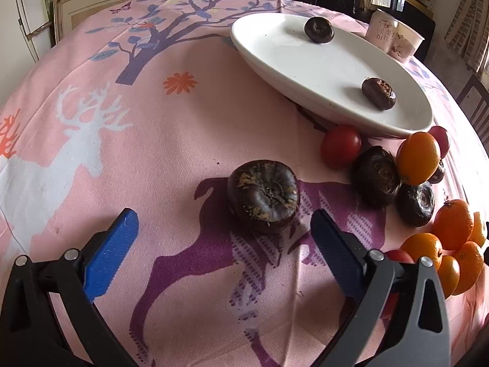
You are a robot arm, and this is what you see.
(1) How broad is the large dark brown fruit? [cm]
Solution: 3.8
(2) closer one? the pink tablecloth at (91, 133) / the white oval plate
Solution: pink tablecloth
(3) How far is the large dark brown fruit from where the picture was taken? [cm]
Solution: 10.0
